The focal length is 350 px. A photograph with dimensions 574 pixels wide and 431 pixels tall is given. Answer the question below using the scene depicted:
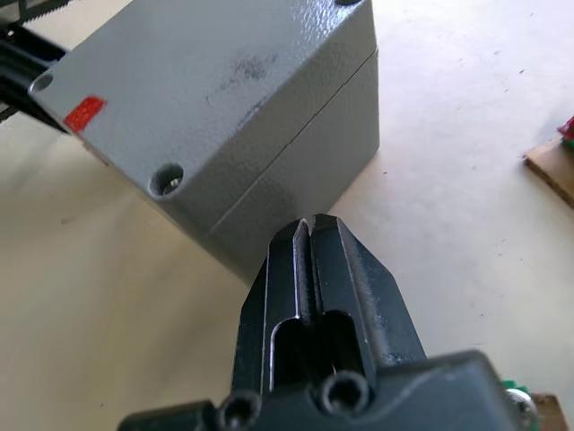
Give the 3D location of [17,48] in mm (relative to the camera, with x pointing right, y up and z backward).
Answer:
(-96, 58, -123)

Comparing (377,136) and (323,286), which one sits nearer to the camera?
(323,286)

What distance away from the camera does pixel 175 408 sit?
0.056 metres

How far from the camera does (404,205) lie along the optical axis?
4.79 inches

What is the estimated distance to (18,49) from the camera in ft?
0.403

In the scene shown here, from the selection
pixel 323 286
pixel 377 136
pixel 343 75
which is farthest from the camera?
pixel 377 136

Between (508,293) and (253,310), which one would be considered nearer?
(253,310)

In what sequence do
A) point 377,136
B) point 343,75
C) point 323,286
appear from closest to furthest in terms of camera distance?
1. point 323,286
2. point 343,75
3. point 377,136

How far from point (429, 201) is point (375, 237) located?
0.89 inches

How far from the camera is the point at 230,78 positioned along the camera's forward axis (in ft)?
0.259

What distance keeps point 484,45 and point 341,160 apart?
0.088 meters

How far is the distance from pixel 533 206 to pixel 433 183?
0.031 metres

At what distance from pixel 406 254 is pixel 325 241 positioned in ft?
0.158

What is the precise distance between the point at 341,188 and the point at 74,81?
8.6 cm

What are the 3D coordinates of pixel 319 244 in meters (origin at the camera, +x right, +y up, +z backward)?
(0.007, -0.007, -0.078)

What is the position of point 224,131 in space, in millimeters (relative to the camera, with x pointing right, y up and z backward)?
(-13, 17, -74)

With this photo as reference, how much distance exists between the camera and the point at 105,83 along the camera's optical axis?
8.7 cm

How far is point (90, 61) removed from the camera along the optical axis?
0.304ft

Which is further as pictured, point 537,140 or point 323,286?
point 537,140

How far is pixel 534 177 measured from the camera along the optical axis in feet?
0.378

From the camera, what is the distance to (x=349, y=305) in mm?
60

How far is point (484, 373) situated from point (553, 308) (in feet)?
0.240

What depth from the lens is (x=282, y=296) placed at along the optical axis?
6.8 cm
